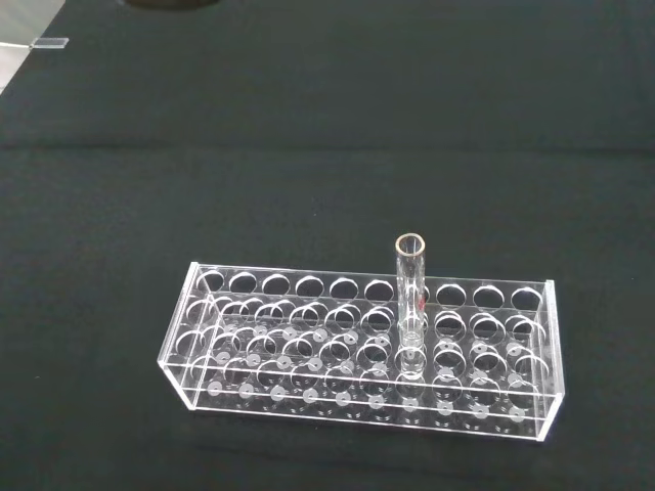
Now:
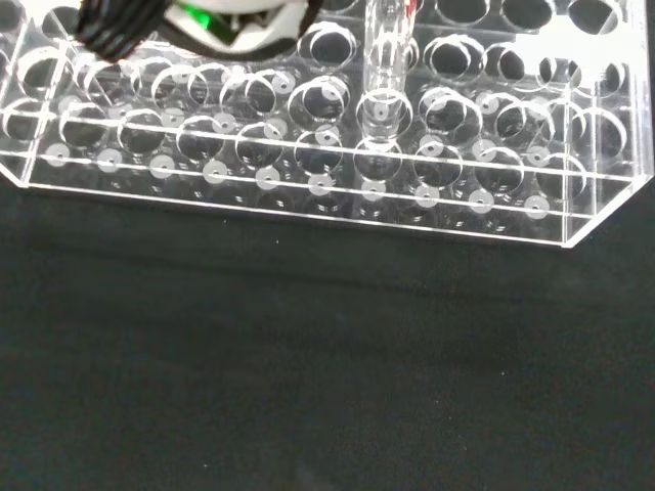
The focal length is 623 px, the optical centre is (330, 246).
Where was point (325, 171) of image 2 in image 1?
[380, 392]
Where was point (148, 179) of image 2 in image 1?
[269, 401]
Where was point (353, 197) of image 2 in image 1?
[398, 410]
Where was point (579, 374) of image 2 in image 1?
out of view
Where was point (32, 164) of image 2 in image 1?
[198, 394]
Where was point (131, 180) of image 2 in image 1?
[258, 402]
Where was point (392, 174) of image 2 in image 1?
[420, 394]
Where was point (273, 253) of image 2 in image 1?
[348, 448]
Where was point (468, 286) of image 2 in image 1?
[477, 469]
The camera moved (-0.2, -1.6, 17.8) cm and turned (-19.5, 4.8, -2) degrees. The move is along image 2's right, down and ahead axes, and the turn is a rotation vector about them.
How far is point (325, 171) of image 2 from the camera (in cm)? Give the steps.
Match in image 1: (380, 392)
Lens distortion: small
With the camera's turn undone = (380, 392) rotated by (19.5, -4.8, 2) degrees = (325, 178)
Shift in y = 178 - 171 = 7 px, too small to triangulate
Depth by eye ~ 27.9 cm
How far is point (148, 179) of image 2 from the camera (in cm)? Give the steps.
Match in image 1: (269, 401)
Lens distortion: small
With the camera's turn undone = (269, 401) rotated by (19.5, -4.8, 2) degrees = (216, 183)
Shift in x = 216 - 148 = 68 px
Pixels from centre = 216 - 330 = -114 px
Depth = (focal length * move right - pixels from centre * move ahead) / shift = (623 * (-0.2) - (-114) * 17.8) / 68 = (-124.6 - (-2029.2)) / 68 = 1904.6 / 68 = 28.0 cm
